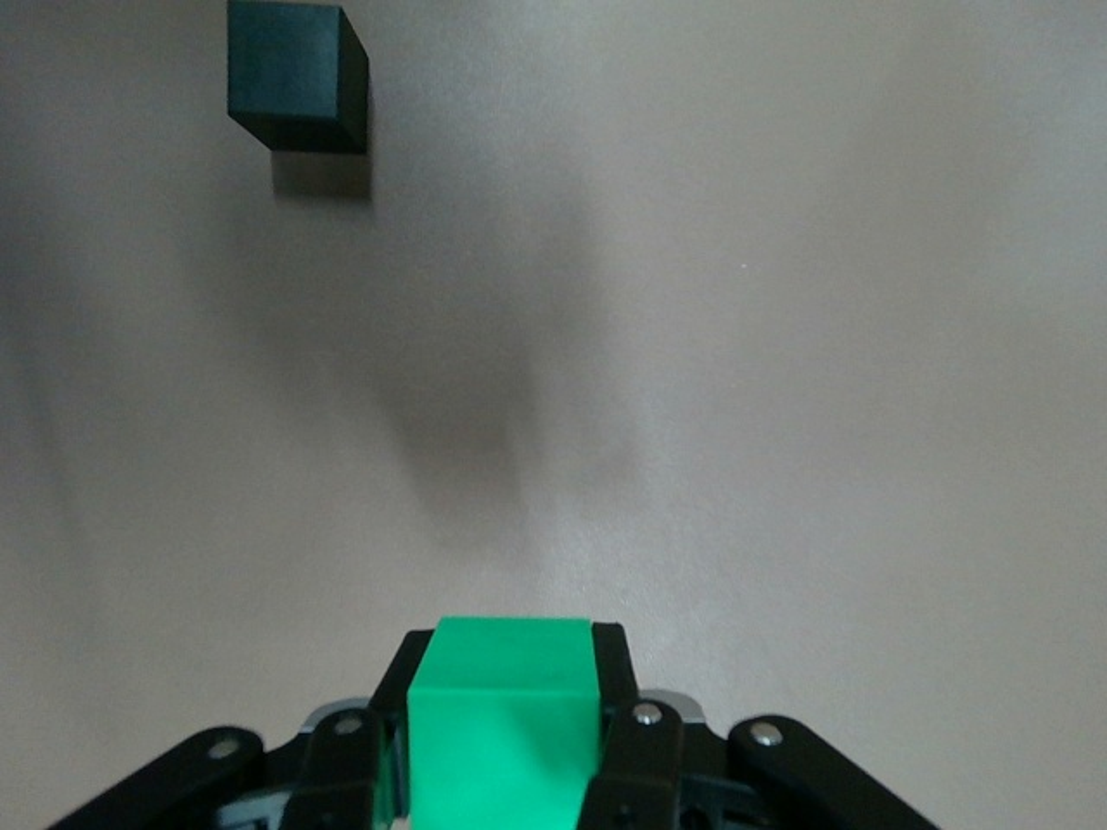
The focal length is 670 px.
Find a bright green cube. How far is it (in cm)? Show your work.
Location: (505, 690)
Edge pixels: (409, 723), (599, 723)
Size in pixels = 599 − 409 = 190 px
Physical size ≈ 3.4 cm
Depth = focal length × physical size ÷ size in pixels = 670 × 3.4 ÷ 190 = 12.0 cm
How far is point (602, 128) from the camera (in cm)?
24.1
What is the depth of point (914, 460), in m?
0.254
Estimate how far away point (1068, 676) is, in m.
0.262
